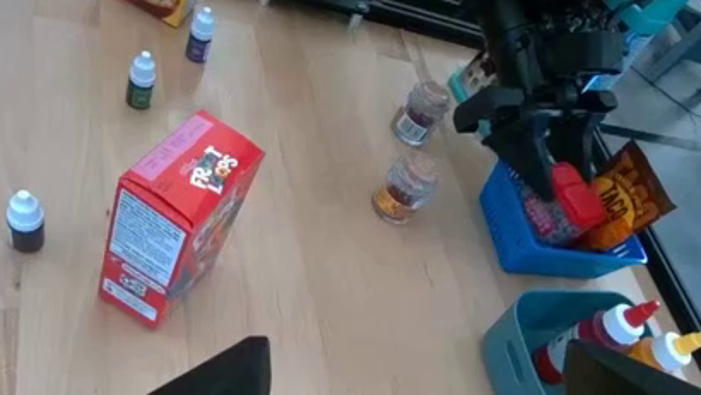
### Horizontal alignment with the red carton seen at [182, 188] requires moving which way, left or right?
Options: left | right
left

